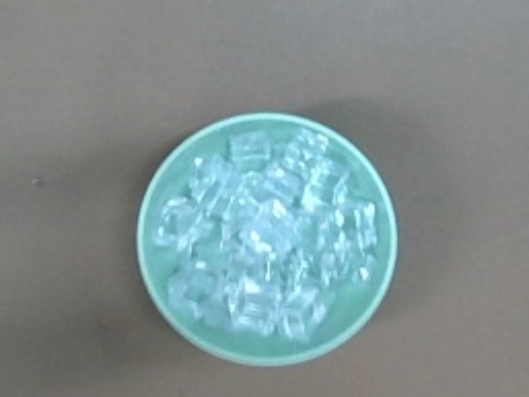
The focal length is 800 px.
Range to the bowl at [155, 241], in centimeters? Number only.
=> 42.3
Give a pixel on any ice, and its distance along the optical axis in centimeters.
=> [266, 241], 42.8cm
